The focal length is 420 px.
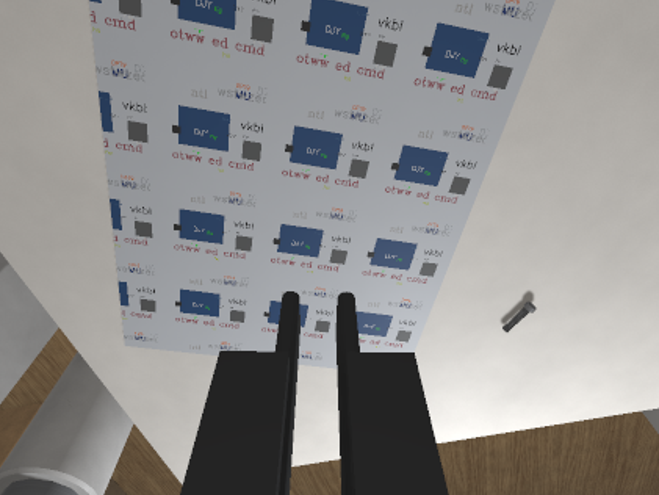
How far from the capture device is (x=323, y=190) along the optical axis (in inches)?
9.50

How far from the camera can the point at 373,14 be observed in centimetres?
19.5

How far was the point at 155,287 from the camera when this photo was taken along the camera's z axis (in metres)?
0.275

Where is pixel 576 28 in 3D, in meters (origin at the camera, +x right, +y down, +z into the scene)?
(0.119, -0.105, 0.200)

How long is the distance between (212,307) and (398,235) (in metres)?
0.135

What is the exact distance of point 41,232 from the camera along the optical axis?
25.2 centimetres

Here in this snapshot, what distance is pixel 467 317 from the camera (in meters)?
0.295

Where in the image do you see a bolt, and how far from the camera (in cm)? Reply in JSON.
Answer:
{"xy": [520, 317], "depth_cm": 28.9}

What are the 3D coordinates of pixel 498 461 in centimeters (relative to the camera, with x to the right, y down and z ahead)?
(64.7, 81.6, 158.7)

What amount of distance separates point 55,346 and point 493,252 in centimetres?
134.8

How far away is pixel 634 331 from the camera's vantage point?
0.306 metres

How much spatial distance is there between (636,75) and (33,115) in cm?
30.9

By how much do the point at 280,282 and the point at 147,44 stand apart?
15.2 centimetres

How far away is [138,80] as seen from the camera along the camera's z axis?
20.8 centimetres

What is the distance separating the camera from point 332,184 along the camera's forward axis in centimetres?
23.9
